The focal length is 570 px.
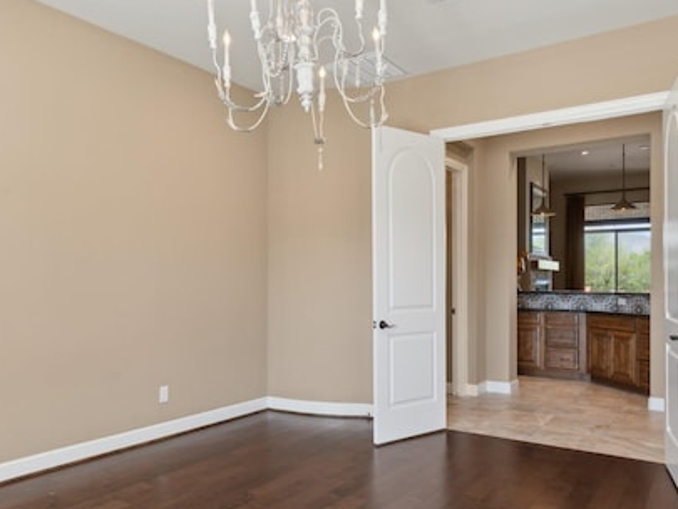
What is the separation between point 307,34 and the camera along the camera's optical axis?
8.18 ft

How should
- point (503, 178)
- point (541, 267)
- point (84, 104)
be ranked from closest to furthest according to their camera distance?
point (84, 104)
point (503, 178)
point (541, 267)

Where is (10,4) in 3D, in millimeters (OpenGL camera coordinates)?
(-2023, 1539, -3466)

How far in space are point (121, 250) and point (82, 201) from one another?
1.48 feet

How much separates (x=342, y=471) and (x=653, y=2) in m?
3.59

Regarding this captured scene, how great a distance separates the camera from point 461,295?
6.37m

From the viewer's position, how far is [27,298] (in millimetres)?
3467

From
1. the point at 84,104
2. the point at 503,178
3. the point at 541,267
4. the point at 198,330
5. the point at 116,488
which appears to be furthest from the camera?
the point at 541,267

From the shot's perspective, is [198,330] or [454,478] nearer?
[454,478]

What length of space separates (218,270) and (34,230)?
1707 millimetres

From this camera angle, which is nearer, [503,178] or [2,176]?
[2,176]

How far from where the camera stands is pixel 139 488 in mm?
3285

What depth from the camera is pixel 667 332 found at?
398 centimetres

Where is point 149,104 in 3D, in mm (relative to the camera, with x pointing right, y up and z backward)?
(-1458, 1146, -4374)

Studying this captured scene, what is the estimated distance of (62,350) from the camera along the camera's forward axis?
365 centimetres

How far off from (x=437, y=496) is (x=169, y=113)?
3.40 m

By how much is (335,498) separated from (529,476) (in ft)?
4.29

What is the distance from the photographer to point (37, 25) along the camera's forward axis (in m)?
3.61

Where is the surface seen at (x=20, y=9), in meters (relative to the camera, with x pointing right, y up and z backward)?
(-1.99, 1.53, -3.52)

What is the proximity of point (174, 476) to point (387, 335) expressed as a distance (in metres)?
1.87

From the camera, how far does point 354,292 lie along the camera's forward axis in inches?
207

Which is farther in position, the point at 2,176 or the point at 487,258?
the point at 487,258

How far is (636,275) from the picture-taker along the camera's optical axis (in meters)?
11.0
